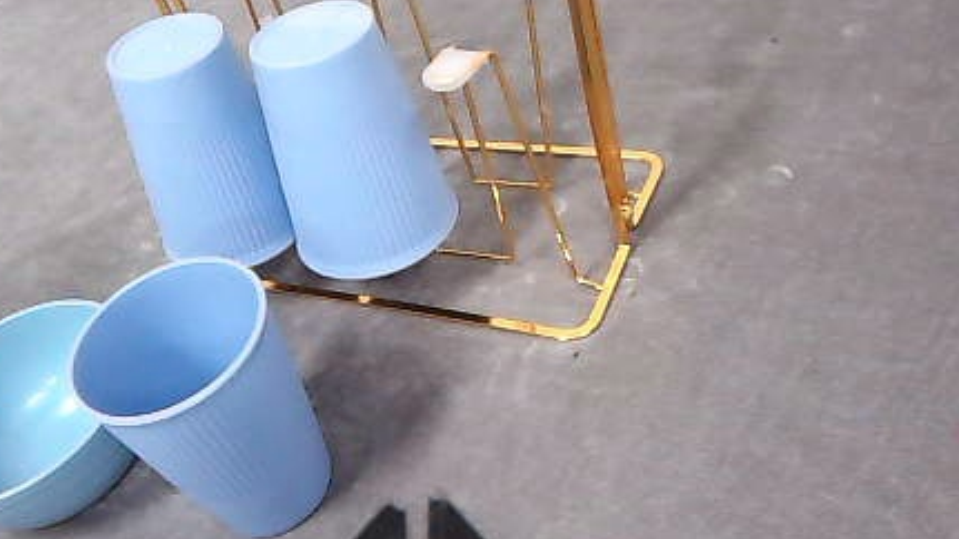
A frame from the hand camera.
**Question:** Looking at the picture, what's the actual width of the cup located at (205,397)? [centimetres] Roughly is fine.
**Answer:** 7 cm

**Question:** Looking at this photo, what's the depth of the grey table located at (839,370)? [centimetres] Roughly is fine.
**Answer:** 41 cm

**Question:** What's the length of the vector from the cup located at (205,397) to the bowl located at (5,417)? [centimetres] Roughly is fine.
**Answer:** 21 cm

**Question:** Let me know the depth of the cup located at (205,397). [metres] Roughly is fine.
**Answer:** 0.36 m

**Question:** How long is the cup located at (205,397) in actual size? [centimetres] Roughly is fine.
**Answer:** 12 cm

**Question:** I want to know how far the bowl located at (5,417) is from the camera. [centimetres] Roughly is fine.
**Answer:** 51 cm

